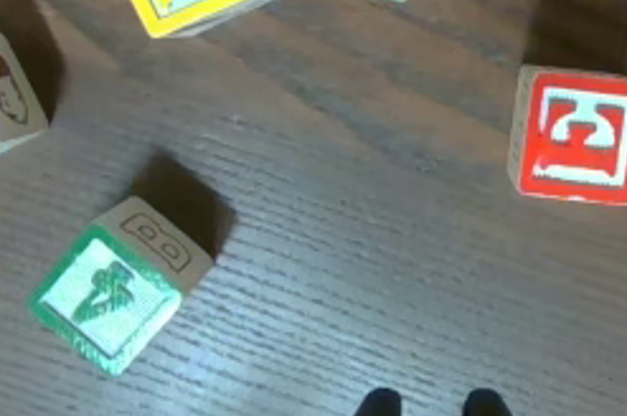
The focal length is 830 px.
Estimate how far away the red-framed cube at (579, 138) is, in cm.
20.1
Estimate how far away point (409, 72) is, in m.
0.226
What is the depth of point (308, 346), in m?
0.238
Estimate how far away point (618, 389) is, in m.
0.239
